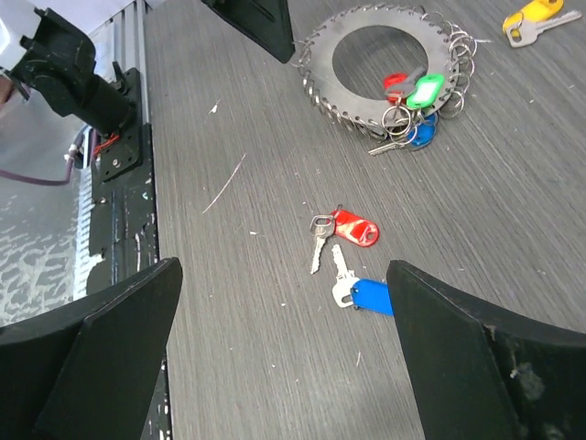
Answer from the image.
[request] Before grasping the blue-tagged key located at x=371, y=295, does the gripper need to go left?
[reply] nope
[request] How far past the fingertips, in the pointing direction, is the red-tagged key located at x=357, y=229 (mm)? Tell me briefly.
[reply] About 107 mm along the axis.
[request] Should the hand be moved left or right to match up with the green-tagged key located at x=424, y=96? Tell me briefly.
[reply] Right, judging by the image.
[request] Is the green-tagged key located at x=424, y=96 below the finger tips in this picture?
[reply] Nope.
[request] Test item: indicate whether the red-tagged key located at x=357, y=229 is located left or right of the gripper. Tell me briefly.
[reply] right
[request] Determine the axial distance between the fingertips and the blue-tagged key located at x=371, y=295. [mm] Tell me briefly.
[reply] Something like 51 mm.
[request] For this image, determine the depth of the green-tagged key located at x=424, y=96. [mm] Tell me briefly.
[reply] The green-tagged key located at x=424, y=96 sits about 295 mm away.
